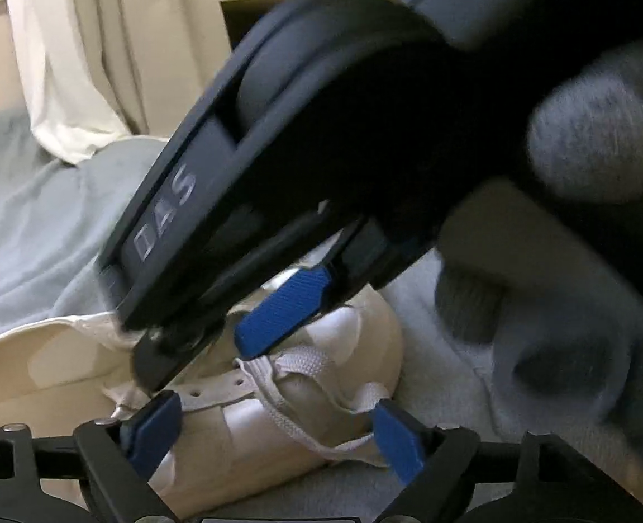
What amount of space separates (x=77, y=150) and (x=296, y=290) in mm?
502

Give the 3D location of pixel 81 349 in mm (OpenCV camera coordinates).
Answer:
(-98, 35, 147)

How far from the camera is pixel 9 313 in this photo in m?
0.24

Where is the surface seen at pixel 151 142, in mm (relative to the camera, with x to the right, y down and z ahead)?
(-223, -165, 510)

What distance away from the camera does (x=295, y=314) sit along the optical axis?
164 mm

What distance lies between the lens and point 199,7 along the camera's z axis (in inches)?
19.07

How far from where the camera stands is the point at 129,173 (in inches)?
17.33

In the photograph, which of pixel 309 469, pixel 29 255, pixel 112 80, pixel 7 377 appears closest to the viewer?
pixel 7 377

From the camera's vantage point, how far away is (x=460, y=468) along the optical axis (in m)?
0.08

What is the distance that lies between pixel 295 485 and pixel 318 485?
1.1 centimetres

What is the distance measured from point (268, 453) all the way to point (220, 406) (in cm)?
2.8

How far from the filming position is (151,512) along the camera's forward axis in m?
0.06

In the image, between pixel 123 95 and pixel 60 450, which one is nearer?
pixel 60 450

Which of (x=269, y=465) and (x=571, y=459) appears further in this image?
(x=269, y=465)

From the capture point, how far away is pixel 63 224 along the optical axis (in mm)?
349

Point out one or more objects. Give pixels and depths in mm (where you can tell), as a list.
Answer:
- grey knit glove [593, 140]
- pale curtain [98, 35]: 482 mm

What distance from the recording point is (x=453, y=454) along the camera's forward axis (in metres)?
0.09
